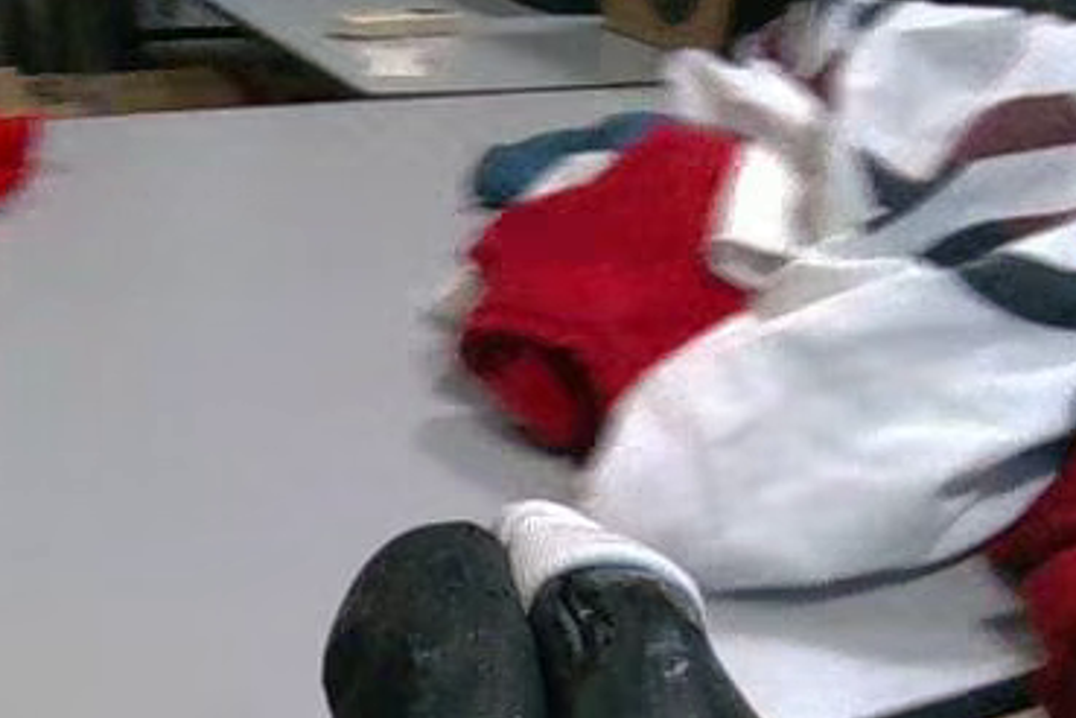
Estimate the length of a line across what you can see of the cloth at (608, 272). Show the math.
Actual size ≈ 12.7 cm
Edge pixels: (488, 383), (737, 154)
Apparent size = √((737 - 488)² + (383 - 154)²) = 338 px
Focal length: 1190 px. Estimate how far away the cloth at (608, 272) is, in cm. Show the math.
Distance from the camera = focal length · actual size / apparent size = 1190 · 12.7 / 338 = 44.7 cm
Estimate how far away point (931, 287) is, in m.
0.358
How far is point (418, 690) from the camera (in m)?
0.068
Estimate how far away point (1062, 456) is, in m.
0.357
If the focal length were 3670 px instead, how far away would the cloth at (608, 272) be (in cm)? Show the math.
Distance from the camera = focal length · actual size / apparent size = 3670 · 12.7 / 338 = 137.9 cm
